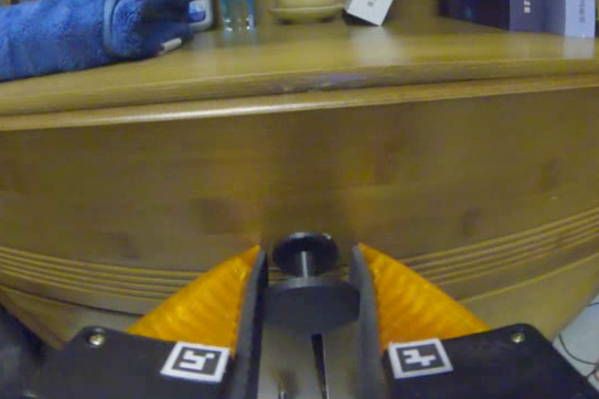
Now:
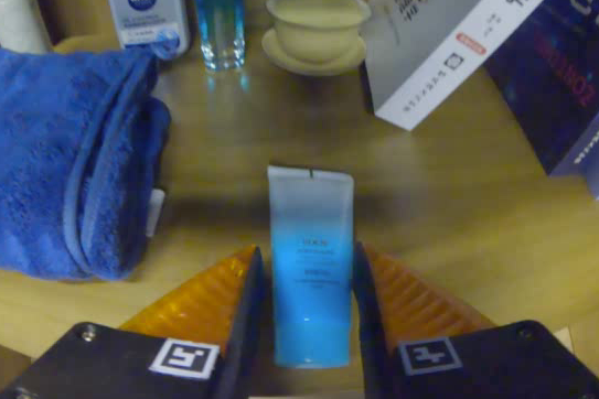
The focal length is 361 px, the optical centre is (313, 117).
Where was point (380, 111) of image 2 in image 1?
[350, 10]
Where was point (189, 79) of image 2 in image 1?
[211, 36]
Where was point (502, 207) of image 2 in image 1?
[463, 34]
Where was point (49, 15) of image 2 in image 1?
hidden
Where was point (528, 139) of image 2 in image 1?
[487, 24]
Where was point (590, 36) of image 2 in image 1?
out of view
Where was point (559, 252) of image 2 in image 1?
[532, 43]
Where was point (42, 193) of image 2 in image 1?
out of view
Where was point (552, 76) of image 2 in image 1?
out of view
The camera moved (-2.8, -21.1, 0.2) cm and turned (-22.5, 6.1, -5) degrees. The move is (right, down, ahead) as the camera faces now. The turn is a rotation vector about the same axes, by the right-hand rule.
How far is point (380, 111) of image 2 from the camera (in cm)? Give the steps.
Match in image 1: (350, 10)
Lens distortion: too large to triangulate
Estimated depth ≈ 24.1 cm
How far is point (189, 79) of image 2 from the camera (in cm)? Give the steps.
Match in image 1: (211, 36)
Lens distortion: too large to triangulate
Estimated depth ≈ 28.6 cm
